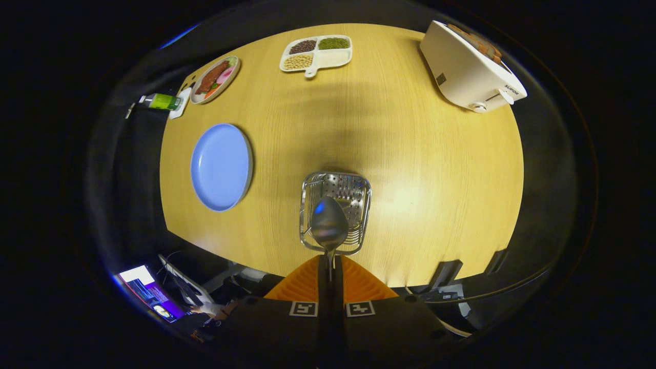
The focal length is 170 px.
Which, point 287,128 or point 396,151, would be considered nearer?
point 396,151

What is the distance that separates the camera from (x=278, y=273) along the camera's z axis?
12.80 inches

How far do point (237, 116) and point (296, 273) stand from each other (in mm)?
385

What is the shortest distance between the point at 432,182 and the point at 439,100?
176mm

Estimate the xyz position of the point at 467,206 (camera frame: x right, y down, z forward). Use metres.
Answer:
(0.239, 0.032, 0.224)

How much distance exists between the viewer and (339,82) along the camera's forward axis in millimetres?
252

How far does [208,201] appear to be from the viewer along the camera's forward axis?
1.073 ft

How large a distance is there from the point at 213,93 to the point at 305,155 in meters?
0.342

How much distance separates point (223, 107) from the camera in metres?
0.314

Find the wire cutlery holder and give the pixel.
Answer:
(352, 189)

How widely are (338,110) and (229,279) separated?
1.297m

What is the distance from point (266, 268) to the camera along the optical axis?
0.331 meters

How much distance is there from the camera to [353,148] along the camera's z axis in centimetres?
25.8

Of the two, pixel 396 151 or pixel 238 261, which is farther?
pixel 238 261

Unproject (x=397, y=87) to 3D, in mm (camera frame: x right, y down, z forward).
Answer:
(117, -211, 228)

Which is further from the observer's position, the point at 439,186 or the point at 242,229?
the point at 242,229

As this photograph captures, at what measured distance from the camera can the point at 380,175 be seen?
0.253 metres

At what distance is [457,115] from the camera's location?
207 mm
